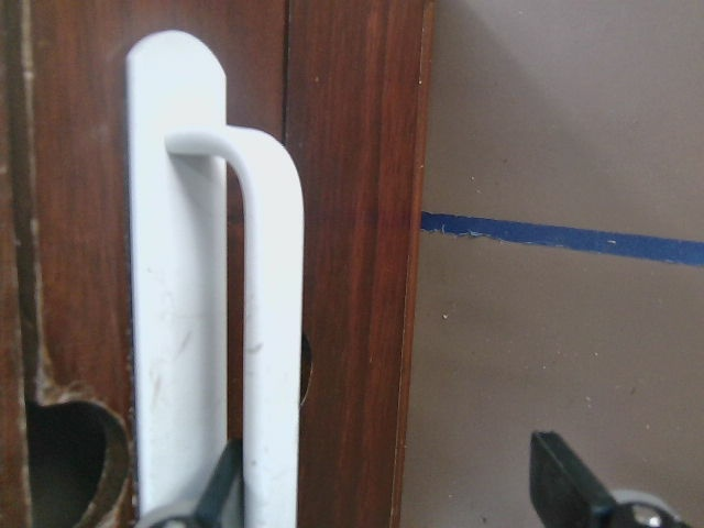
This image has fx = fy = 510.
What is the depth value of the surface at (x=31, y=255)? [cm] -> 10.1
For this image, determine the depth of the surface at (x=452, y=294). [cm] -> 26.3
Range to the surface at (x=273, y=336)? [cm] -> 11.4
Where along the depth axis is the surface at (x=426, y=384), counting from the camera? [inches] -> 10.9
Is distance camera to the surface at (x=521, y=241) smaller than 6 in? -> No
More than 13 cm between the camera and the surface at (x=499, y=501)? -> Yes
